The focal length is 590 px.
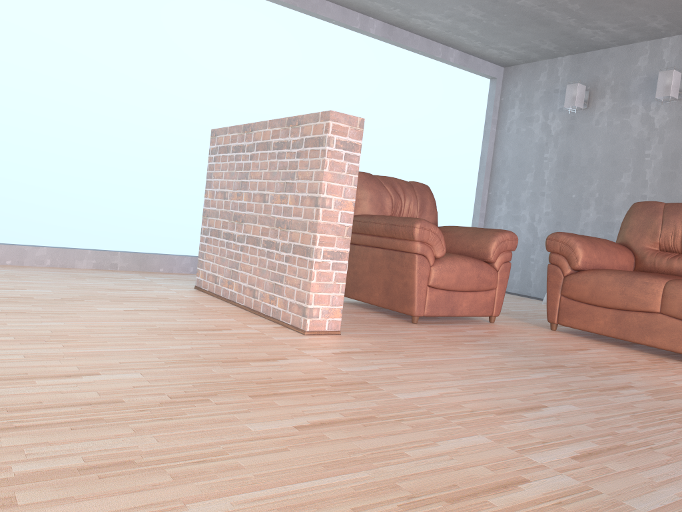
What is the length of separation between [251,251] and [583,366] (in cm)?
181

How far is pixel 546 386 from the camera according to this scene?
233 cm

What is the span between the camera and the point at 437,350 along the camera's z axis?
9.16 ft

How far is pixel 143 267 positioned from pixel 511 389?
3202 millimetres

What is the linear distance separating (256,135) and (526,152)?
3833mm

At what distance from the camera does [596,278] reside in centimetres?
364

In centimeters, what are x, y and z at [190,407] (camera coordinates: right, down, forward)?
(-41, 41, 160)

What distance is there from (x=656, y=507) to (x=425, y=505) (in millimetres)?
547

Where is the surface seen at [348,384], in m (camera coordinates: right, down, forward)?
(0.03, 0.44, 2.02)

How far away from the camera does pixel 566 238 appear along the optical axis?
384 centimetres

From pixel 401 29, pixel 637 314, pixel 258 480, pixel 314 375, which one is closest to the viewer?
pixel 258 480

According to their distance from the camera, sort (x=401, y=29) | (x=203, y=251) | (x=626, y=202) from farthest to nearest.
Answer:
(x=401, y=29) → (x=626, y=202) → (x=203, y=251)

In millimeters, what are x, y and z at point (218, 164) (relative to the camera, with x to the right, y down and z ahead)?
(-775, -581, 3746)

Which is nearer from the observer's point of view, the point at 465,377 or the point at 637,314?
the point at 465,377

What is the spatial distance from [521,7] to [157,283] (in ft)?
11.9

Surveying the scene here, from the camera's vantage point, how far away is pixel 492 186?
6609 millimetres

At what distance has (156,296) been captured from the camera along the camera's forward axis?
342cm

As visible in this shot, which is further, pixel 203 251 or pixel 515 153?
pixel 515 153

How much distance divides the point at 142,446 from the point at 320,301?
5.10 ft

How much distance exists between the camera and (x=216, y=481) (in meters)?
1.19

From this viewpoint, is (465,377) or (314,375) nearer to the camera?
(314,375)

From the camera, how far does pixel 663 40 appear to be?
516cm

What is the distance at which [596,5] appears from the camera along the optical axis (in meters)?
4.63
